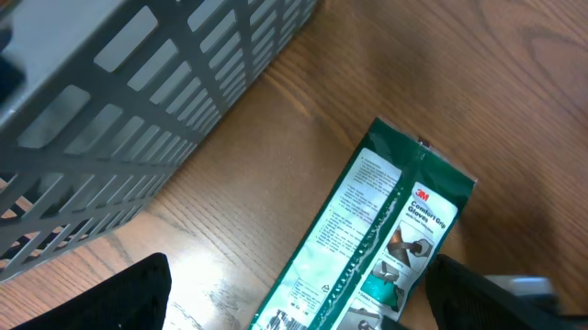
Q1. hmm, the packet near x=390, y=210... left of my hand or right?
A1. right

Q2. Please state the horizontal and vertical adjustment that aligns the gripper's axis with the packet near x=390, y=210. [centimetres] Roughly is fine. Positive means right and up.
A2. [10, -12]

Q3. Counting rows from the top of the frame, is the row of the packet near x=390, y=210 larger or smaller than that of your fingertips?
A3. smaller

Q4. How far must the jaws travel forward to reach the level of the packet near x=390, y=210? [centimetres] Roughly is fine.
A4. 20

